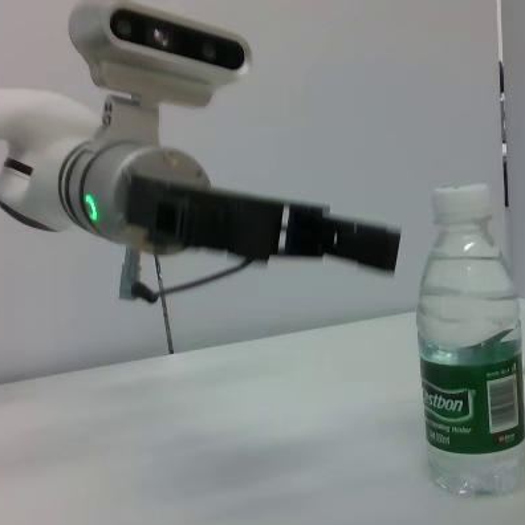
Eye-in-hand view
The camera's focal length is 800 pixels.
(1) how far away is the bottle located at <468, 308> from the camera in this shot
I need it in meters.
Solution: 0.45 m, roughly.
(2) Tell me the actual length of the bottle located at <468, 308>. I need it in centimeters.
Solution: That's around 18 cm.
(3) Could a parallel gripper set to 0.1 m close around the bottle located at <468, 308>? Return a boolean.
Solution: True
